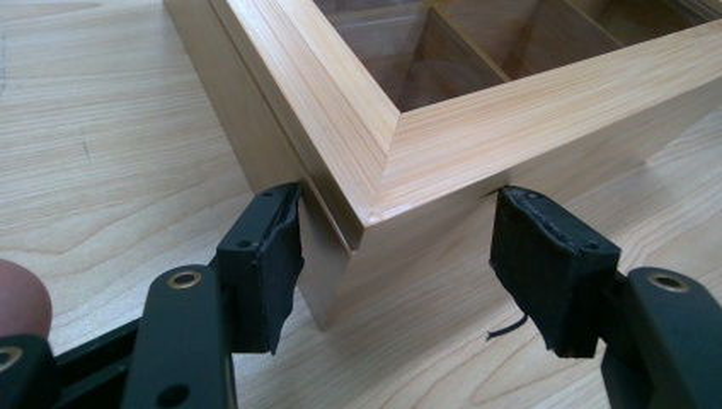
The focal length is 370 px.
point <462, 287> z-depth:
164 millimeters
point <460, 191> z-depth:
83 millimeters
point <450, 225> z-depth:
102 millimeters
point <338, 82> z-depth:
89 millimeters
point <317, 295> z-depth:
118 millimeters
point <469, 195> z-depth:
89 millimeters
